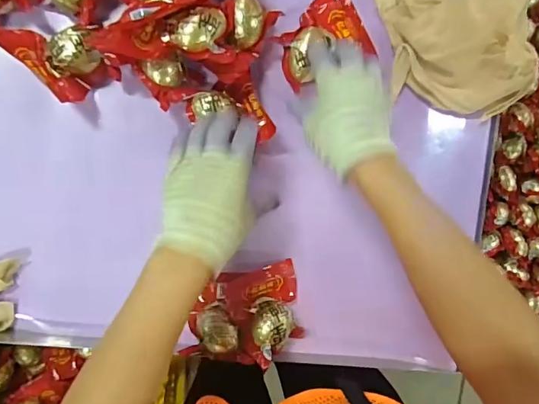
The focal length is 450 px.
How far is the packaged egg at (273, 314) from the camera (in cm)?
53.1
